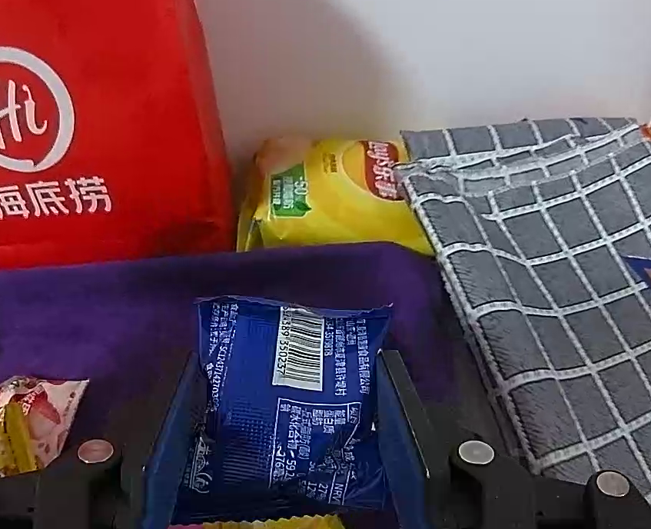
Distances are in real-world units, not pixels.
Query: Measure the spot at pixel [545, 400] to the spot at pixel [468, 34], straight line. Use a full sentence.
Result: The spot at pixel [545, 400] and the spot at pixel [468, 34] sit about 28.1 cm from each other.
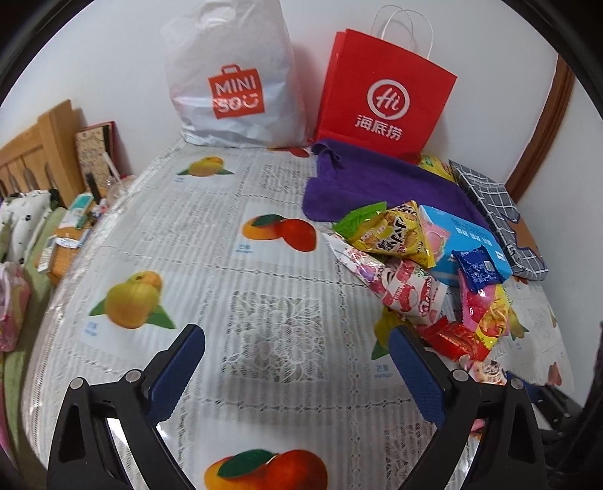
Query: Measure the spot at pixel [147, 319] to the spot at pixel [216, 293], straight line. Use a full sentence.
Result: The spot at pixel [147, 319] and the spot at pixel [216, 293] sit about 6.6 cm from each other.
